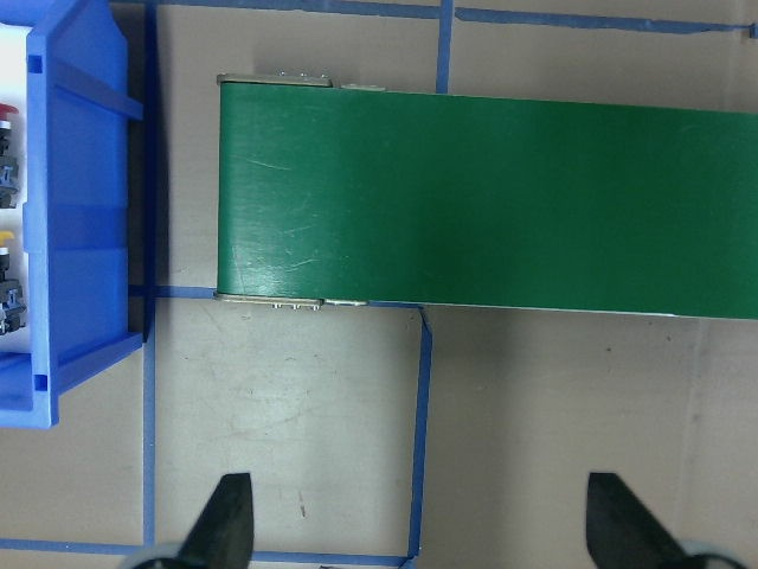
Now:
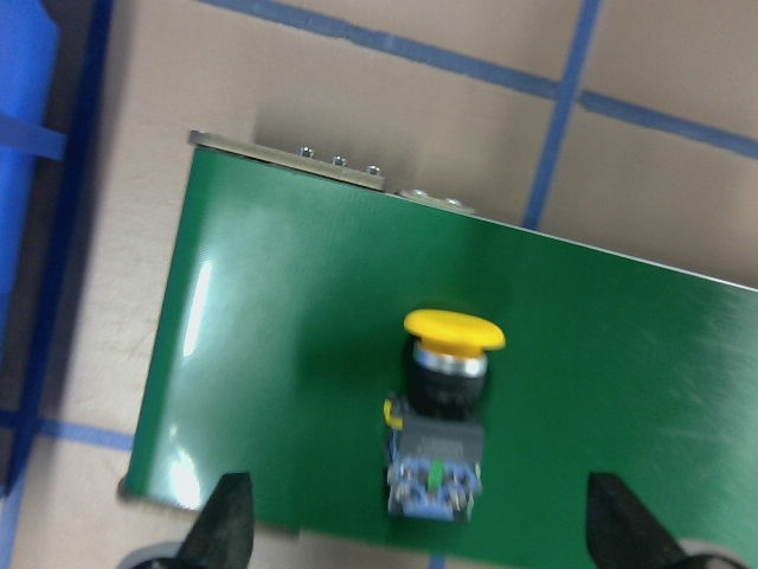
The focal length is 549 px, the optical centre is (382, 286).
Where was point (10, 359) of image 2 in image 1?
[134, 251]
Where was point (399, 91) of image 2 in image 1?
[339, 34]
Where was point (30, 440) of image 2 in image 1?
[154, 301]
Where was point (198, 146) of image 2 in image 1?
[222, 83]
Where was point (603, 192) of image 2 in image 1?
[485, 72]
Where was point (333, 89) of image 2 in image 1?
[297, 42]
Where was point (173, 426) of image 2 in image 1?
[239, 246]
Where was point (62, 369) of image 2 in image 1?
[166, 252]
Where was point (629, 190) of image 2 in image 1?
[502, 67]
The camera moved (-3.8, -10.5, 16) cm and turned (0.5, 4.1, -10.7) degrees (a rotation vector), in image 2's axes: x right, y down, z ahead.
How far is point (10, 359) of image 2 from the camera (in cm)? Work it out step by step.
Match in image 1: (134, 251)
Lens distortion: small
Without the rotation = (134, 251) rotated by (-0.5, -4.1, 10.7) degrees = (96, 204)
Parallax in y = 204 - 359 = -155 px
Pixels from centre = 204 - 286 = -82 px
Depth = (focal length · move down - pixels from centre · move ahead) / parallax = (549 · (-10.5) - (-82) · 16) / (-155) = (-5764.5 - (-1312)) / (-155) = -4452.5 / (-155) = 28.7 cm
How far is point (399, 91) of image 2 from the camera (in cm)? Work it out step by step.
Match in image 1: (339, 34)
Lens distortion: small
Without the rotation = (339, 34) rotated by (-0.5, -4.1, 10.7) degrees = (347, 31)
Parallax in y = 31 - 91 = -60 px
Pixels from centre = 31 - 286 = -255 px
Depth = (focal length · move down - pixels from centre · move ahead) / parallax = (549 · (-10.5) - (-255) · 16) / (-60) = (-5764.5 - (-4080)) / (-60) = -1684.5 / (-60) = 28.1 cm
